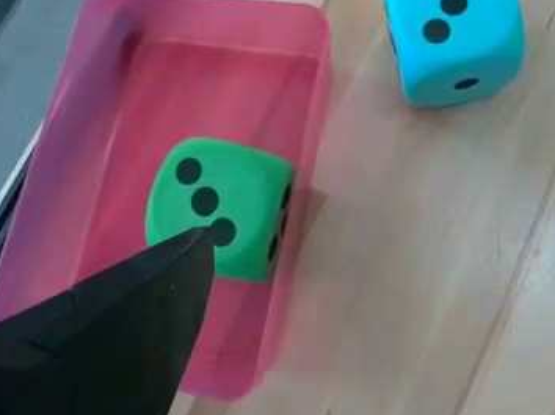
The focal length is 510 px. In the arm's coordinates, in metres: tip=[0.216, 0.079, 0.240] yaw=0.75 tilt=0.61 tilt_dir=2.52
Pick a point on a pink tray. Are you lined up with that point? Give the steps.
Pink tray: pixel (108, 58)
Going straight down, the gripper lands at: (412, 273)
Gap right in the picture ≈ -0.231 m
Gap up in the picture ≈ 0.164 m
Picture right, in the arm's axes = (cos(yaw), sin(yaw)) = (cos(0.75), sin(0.75)) = (0.732, 0.682)
Picture up, in the arm's axes = (-sin(yaw), cos(yaw)) = (-0.682, 0.732)
Move = gap right × picture right + gap up × picture up = -0.231 × (0.732, 0.682) + 0.164 × (-0.682, 0.732) = (-0.281, -0.037) m
Goal = tip + move = (0.216, 0.079) + (-0.281, -0.037) = (-0.065, 0.042) m
Distance to move = √((-0.281)² + (-0.037)²) = 0.283 m
Lined up (within 0.02 m)? 0.283 ≥ 0.02, so no
